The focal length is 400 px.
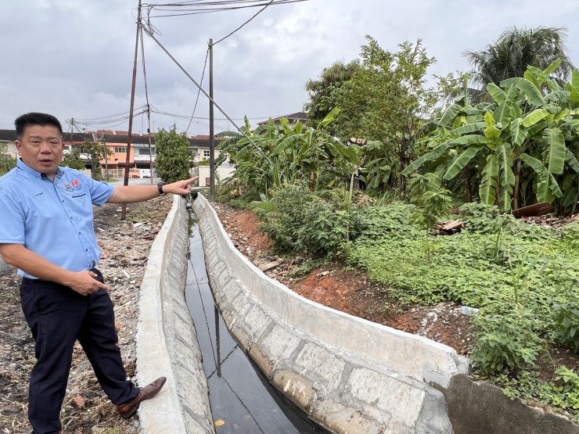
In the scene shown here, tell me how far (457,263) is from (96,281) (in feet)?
12.2

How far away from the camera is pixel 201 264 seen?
974cm

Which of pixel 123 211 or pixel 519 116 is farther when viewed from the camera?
pixel 123 211

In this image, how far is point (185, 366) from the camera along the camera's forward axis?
431 centimetres

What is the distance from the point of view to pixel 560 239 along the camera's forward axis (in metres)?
5.11

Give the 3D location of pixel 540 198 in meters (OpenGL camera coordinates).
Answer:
(4.20, 0.32, -6.52)

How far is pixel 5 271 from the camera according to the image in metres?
6.24

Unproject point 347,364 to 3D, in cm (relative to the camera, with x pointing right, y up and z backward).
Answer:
(56, -143, -382)

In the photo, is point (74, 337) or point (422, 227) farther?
point (422, 227)

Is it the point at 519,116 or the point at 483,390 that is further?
the point at 519,116

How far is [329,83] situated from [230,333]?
61.1ft

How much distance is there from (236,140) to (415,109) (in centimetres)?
860

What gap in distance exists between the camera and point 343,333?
3.96m

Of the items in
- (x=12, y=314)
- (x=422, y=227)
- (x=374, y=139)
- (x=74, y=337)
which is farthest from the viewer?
(x=374, y=139)

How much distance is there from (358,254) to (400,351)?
1749mm

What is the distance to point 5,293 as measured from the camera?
5382 mm

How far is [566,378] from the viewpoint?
8.55 feet

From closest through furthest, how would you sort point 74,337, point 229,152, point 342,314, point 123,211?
point 74,337 → point 342,314 → point 123,211 → point 229,152

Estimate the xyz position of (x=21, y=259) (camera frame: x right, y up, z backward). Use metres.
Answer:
(-1.36, -0.22, -2.15)

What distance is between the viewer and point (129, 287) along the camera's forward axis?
6166 millimetres

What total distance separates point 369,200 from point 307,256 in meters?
2.47

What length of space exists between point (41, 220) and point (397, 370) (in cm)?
290

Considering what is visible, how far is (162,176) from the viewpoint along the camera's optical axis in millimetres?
26909
